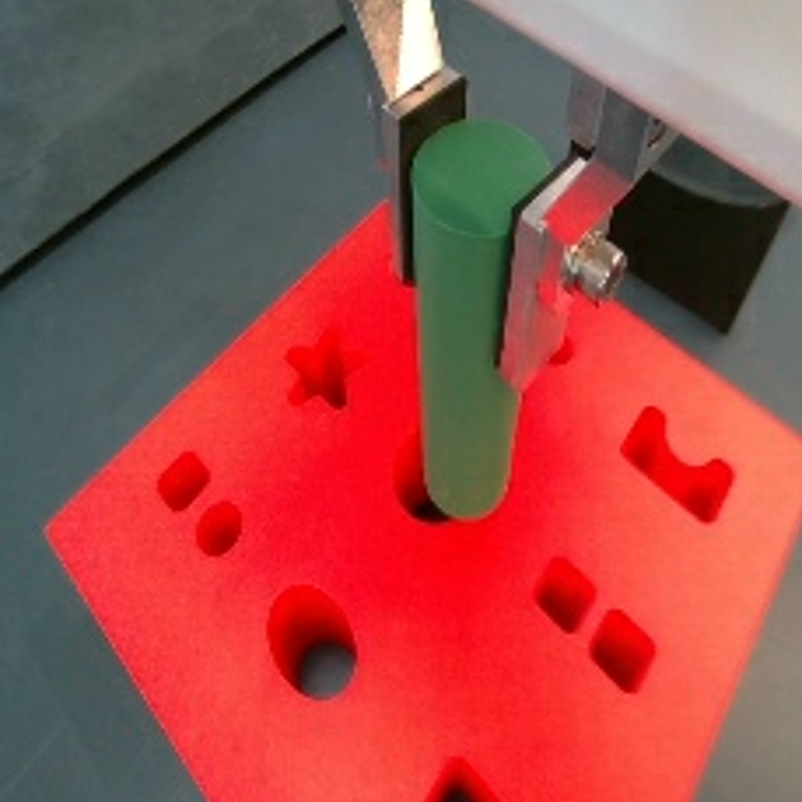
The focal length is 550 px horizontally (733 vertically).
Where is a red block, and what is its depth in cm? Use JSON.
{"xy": [569, 660], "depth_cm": 19.3}
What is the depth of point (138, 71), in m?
0.383
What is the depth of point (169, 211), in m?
0.377
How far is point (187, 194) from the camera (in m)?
0.385
